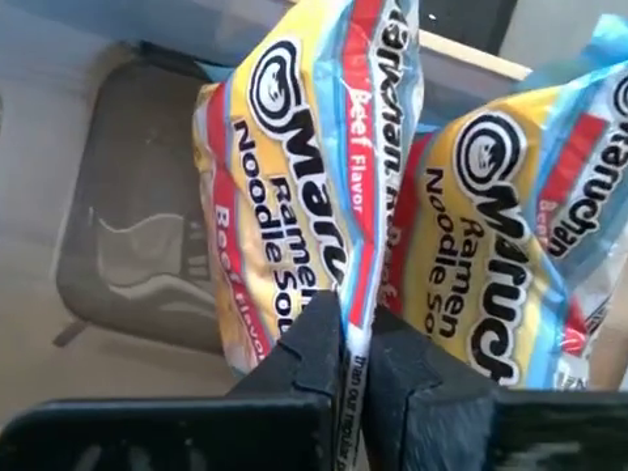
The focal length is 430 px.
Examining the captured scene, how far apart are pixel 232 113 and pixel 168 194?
0.287 ft

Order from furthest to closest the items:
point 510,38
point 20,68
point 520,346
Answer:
point 510,38, point 20,68, point 520,346

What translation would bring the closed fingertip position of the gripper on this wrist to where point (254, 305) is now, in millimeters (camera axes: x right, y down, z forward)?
(-25, 1, 9)

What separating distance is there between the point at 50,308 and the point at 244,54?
0.469 feet

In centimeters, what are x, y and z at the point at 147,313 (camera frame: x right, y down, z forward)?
(-7.7, 3.6, 19.5)

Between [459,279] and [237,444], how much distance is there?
0.310 feet

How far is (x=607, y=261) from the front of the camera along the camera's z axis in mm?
109

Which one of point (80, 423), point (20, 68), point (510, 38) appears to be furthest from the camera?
point (510, 38)

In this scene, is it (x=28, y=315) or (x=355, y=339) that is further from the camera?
(x=28, y=315)

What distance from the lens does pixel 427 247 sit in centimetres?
12.3

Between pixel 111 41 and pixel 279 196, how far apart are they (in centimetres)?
12.9

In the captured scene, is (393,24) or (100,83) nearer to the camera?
(393,24)

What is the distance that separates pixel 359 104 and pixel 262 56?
3.2cm

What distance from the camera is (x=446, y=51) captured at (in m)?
0.19

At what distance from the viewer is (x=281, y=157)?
0.10 meters

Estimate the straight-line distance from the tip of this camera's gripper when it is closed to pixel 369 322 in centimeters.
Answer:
2.6

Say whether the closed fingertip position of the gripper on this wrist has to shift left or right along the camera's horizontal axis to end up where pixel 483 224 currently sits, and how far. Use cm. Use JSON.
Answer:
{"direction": "right", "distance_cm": 3.6}

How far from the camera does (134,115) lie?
0.18 meters

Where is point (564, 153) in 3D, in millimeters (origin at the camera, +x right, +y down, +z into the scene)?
(60, -20, 103)

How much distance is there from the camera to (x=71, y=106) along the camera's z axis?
0.18 m

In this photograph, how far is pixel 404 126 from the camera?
0.306ft

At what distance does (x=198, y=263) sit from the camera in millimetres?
195

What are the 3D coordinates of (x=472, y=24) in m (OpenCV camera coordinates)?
(0.078, -0.104, 0.209)

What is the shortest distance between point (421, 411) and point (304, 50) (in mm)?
79

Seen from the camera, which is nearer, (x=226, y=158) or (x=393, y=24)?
(x=393, y=24)

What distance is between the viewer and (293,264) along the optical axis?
10.8 centimetres

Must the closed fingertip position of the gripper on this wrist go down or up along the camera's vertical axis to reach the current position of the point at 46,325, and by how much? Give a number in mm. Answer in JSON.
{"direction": "down", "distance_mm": 22}
